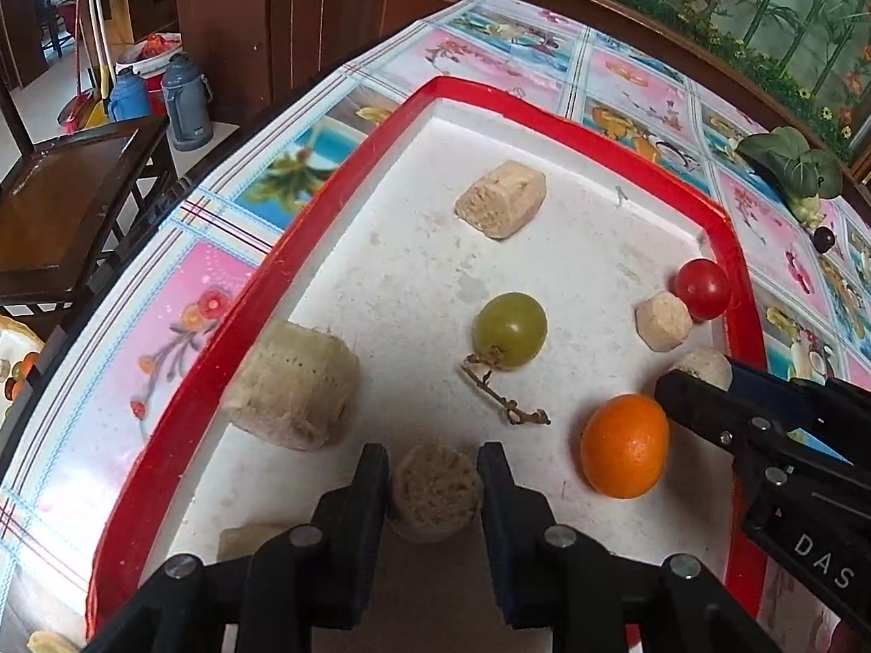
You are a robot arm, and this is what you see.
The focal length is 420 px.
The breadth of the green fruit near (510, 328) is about 25 millimeters.
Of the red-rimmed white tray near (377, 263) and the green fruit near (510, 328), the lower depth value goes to the green fruit.
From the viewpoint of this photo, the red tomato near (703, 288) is 170 millimeters away.
